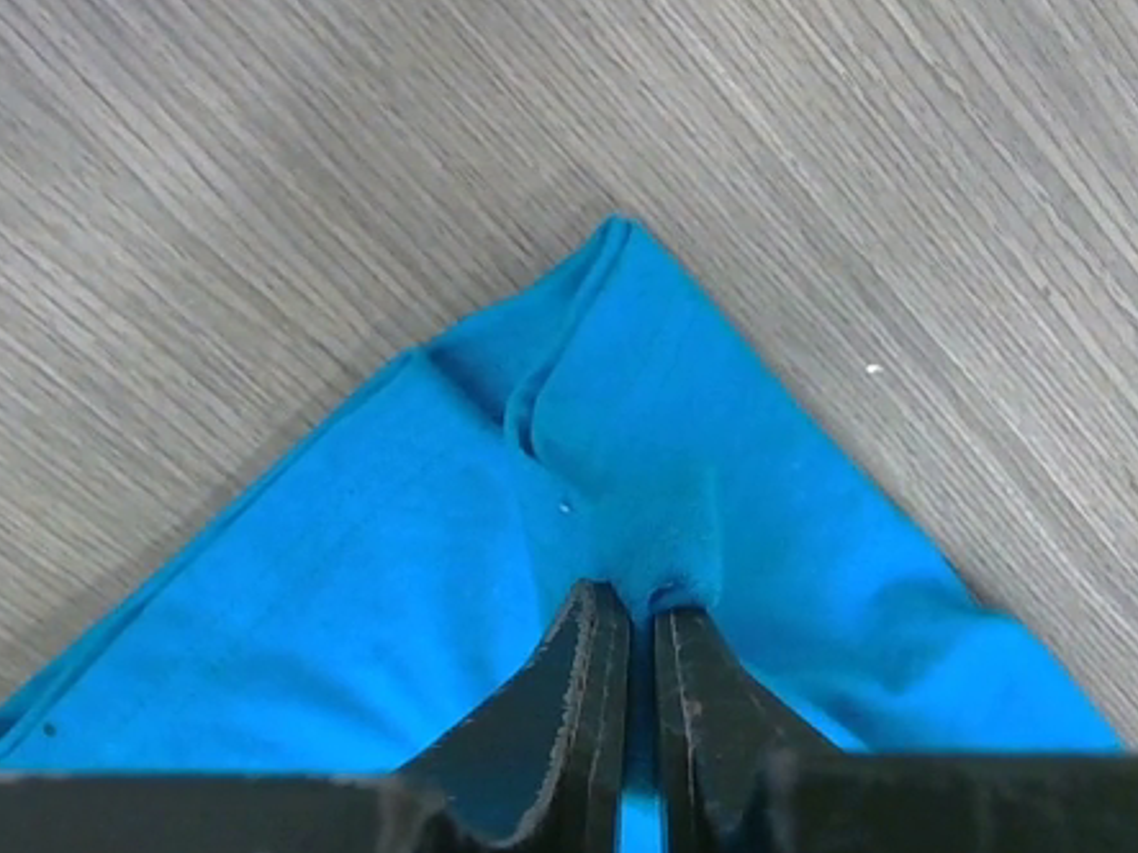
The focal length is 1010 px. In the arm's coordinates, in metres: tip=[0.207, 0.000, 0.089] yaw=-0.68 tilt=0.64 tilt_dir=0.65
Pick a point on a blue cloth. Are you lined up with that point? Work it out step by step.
Blue cloth: pixel (592, 430)
Where the gripper would land, going straight down: (585, 489)
Offset right in the picture ≈ 0.002 m
Offset up in the picture ≈ 0.012 m
Picture right, in the arm's axes = (cos(yaw), sin(yaw)) = (cos(-0.68), sin(-0.68)) = (0.778, -0.629)
Picture up, in the arm's axes = (-sin(yaw), cos(yaw)) = (0.629, 0.778)
Move = offset right × picture right + offset up × picture up = 0.002 × (0.778, -0.629) + 0.012 × (0.629, 0.778) = (0.009, 0.008) m
Goal = tip + move = (0.207, 0.000) + (0.009, 0.008) = (0.216, 0.008) m
Distance to move = √(0.009² + 0.008²) = 0.012 m
Lined up (within 0.02 m)? 0.012 < 0.02, so yes
